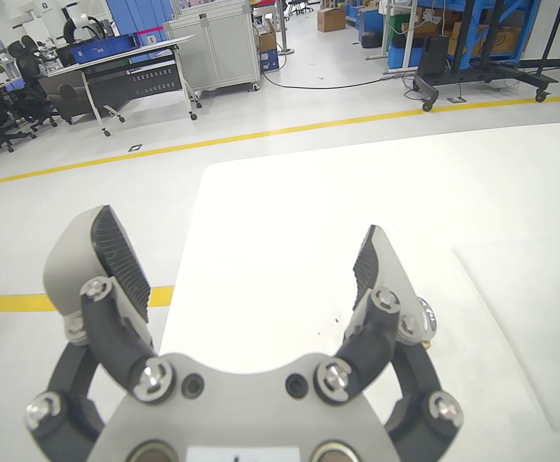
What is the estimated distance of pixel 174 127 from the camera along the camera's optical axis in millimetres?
2302

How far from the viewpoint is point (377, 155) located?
0.48 m

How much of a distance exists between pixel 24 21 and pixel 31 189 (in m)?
2.65

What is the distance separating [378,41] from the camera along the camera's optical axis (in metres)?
3.46

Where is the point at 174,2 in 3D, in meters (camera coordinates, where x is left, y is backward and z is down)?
(1.041, -2.155, -2.305)

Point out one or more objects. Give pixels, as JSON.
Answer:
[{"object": "thin pale mat", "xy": [523, 304]}, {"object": "padlock", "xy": [428, 316]}]

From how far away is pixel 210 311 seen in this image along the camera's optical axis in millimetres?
302

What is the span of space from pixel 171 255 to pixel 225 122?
1.54m

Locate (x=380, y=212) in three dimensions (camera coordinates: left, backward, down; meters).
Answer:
(-0.149, -0.385, -0.028)

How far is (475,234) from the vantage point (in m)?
0.35

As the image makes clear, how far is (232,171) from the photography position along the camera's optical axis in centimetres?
48.5

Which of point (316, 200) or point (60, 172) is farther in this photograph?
point (60, 172)

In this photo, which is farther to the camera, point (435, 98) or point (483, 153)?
point (435, 98)

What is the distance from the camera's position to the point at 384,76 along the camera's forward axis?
101.74 inches

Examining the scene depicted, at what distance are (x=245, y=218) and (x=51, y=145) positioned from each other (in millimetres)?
3417

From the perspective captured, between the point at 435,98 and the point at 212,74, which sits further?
the point at 212,74

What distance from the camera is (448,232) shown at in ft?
1.16

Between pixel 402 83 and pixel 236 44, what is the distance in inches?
68.51
